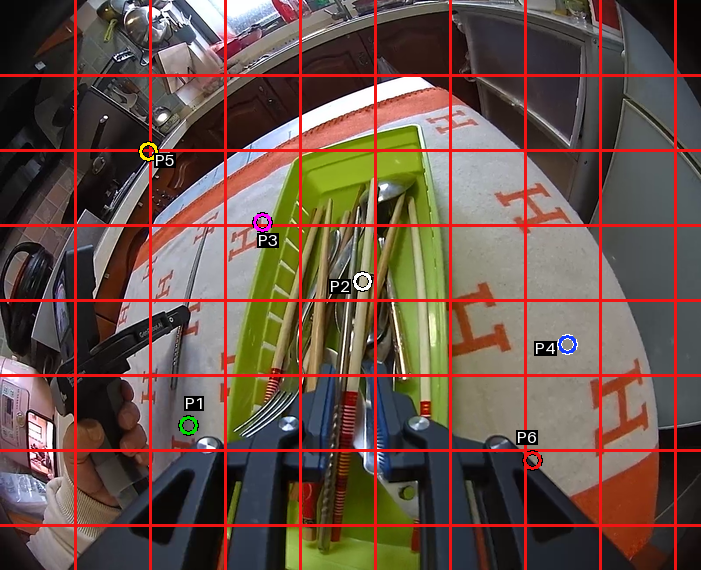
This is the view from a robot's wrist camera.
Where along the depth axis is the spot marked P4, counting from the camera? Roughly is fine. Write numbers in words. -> five inches
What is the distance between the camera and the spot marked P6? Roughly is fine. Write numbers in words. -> four inches
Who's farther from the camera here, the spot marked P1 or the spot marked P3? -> the spot marked P3
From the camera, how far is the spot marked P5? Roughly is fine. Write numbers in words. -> twenty-eight inches
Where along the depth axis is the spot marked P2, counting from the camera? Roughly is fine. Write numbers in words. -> six inches
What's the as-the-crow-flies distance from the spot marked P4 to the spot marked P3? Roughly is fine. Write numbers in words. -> twelve inches
